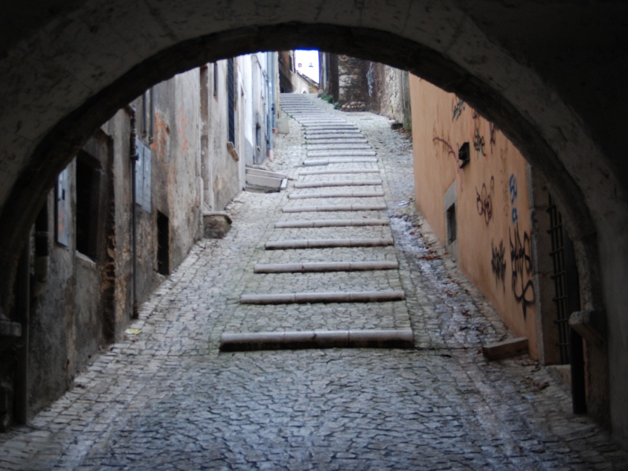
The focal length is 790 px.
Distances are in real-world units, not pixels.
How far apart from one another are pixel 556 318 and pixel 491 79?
2486mm

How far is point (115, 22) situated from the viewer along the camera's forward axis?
156 inches

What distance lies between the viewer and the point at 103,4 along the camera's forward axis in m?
3.71

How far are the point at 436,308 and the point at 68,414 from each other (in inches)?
165

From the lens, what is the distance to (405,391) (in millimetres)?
6045

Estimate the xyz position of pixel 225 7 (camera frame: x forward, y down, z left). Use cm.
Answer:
(419, -122, 47)

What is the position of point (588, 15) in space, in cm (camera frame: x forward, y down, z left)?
(395, -110, -137)

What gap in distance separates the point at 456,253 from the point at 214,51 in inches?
245

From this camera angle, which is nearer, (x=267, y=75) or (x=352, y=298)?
(x=352, y=298)

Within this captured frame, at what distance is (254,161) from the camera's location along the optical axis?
19841 mm

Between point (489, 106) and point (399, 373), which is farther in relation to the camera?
point (399, 373)

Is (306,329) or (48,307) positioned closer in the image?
(48,307)

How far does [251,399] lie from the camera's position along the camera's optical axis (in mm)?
5959

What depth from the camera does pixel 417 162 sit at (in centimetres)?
1367

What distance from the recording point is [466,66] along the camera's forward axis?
179 inches

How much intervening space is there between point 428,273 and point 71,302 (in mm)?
4898

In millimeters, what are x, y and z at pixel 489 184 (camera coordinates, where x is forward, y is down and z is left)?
(8134, -528, -1802)

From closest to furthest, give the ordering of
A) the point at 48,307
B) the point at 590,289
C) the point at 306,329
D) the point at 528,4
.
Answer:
the point at 528,4
the point at 590,289
the point at 48,307
the point at 306,329

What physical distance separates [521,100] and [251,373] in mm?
3421

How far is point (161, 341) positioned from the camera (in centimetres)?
782

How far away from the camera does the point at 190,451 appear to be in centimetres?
481

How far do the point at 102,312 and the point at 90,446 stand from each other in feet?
8.71

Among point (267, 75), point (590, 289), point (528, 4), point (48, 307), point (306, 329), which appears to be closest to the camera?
point (528, 4)
